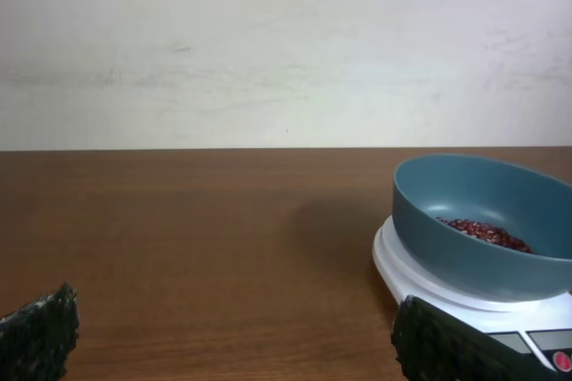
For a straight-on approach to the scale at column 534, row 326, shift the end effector 24cm right and 15cm down.
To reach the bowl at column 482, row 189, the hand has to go right.
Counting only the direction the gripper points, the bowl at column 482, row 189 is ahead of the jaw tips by 26cm.
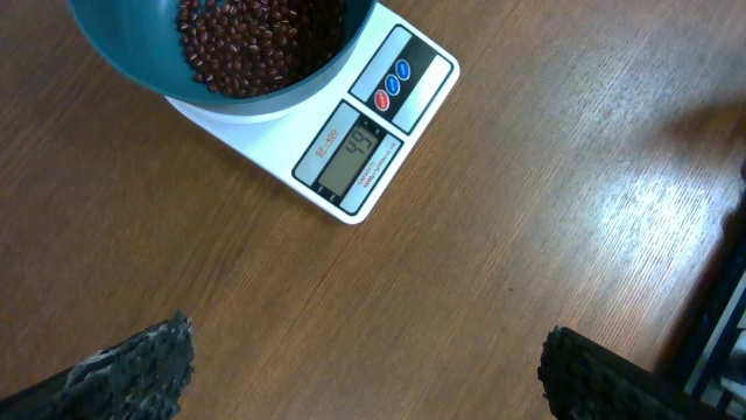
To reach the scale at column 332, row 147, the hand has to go left.
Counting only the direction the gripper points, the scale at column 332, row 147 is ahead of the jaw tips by 20cm.
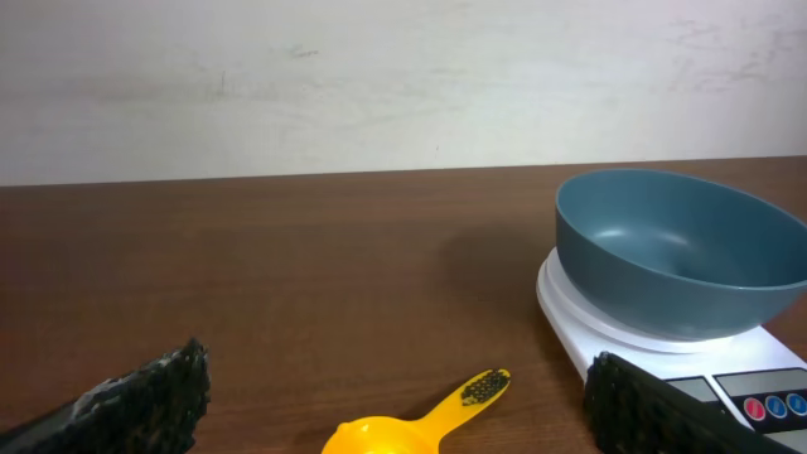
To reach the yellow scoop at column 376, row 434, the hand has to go left.
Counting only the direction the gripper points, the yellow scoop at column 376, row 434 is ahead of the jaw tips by 8cm.
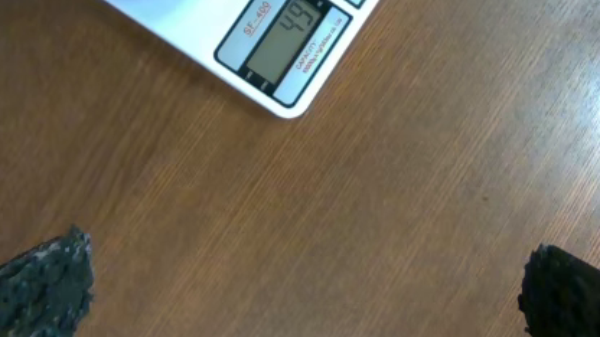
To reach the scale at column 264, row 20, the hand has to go left.
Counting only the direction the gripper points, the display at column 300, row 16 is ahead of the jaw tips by 20cm.
